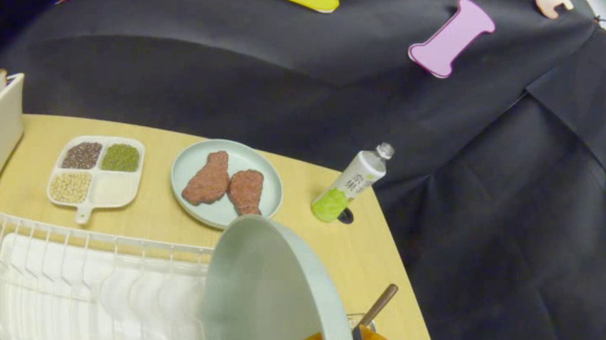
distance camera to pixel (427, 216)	90.8 cm
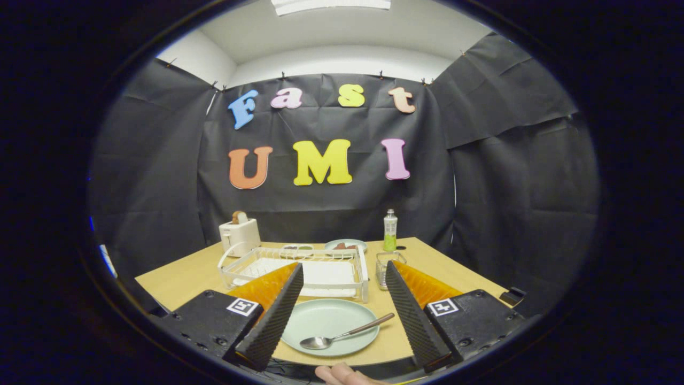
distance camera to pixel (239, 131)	88.8 cm
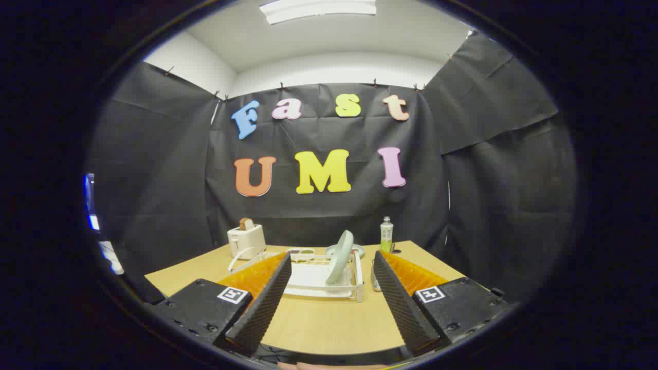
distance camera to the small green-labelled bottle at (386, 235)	71.4 cm
